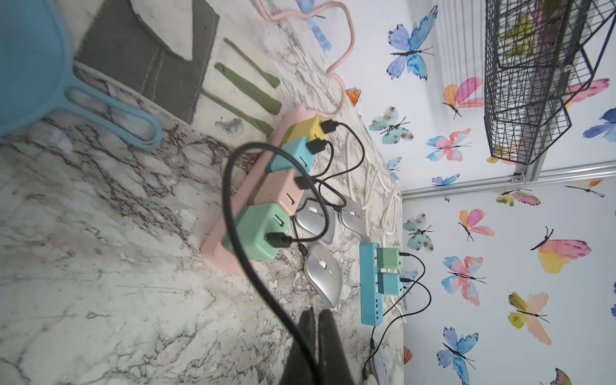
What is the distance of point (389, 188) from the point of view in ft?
2.42

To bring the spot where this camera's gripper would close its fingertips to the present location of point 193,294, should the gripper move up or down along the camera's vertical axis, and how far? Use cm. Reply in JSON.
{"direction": "down", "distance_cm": 3.0}

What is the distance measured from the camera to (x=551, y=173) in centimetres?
68.2

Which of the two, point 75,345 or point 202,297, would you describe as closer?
point 75,345

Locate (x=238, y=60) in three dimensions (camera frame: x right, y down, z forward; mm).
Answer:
(-83, -145, 247)

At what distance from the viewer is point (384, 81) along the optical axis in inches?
20.72

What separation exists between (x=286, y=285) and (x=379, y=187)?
460 mm

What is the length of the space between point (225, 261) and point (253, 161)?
0.388ft

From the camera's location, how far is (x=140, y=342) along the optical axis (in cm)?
15.5

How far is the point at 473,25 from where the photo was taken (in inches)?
16.13

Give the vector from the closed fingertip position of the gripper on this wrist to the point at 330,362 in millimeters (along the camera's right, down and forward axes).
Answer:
(6, -4, -31)

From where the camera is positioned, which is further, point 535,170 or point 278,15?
point 535,170

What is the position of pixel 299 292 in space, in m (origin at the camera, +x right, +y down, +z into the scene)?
(-0.016, 0.128, 0.305)

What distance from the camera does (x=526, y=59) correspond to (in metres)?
0.42

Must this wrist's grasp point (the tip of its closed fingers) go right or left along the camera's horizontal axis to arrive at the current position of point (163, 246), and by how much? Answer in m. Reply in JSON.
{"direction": "left", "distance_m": 0.119}

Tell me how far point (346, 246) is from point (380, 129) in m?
0.39

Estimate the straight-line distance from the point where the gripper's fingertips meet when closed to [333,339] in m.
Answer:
0.02

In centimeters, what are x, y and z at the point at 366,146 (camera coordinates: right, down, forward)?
(15.3, -12.9, 59.4)

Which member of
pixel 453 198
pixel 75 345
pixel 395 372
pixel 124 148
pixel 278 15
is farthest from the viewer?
pixel 453 198

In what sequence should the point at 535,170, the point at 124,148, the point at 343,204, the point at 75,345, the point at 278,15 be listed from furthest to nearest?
the point at 535,170 > the point at 343,204 > the point at 278,15 > the point at 124,148 > the point at 75,345

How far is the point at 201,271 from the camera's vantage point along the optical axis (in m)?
0.20

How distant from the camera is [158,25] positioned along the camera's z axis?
0.18m

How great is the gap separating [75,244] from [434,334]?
89.2 cm

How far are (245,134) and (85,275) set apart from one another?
16.5 centimetres

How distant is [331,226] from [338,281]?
0.09 metres

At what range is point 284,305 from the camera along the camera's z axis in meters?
0.28

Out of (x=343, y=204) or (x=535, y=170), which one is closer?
(x=343, y=204)
